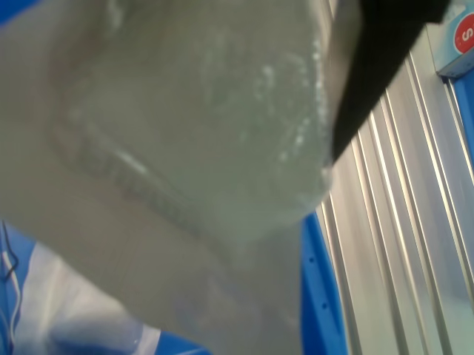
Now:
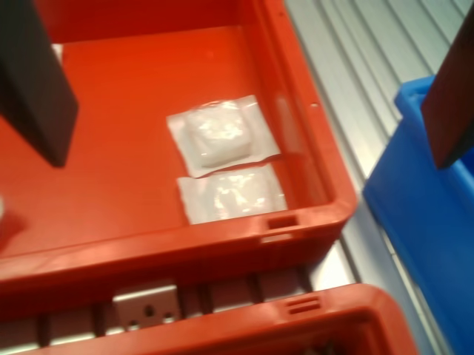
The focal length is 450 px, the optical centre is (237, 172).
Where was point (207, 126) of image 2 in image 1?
out of view
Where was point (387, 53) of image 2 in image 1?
out of view
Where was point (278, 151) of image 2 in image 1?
out of view
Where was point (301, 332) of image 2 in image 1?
out of view
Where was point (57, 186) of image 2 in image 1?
out of view
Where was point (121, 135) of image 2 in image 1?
out of view
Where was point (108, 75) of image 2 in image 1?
out of view
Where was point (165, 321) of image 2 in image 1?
out of view
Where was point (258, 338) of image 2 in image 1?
out of view
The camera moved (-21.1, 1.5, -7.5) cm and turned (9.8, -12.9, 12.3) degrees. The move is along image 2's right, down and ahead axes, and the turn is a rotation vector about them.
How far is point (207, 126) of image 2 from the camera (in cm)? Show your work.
Same point in image 1: out of view, so can't triangulate
Depth ~ 39.2 cm
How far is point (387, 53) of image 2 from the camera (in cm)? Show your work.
Same point in image 1: out of view, so can't triangulate
Depth ~ 49.3 cm
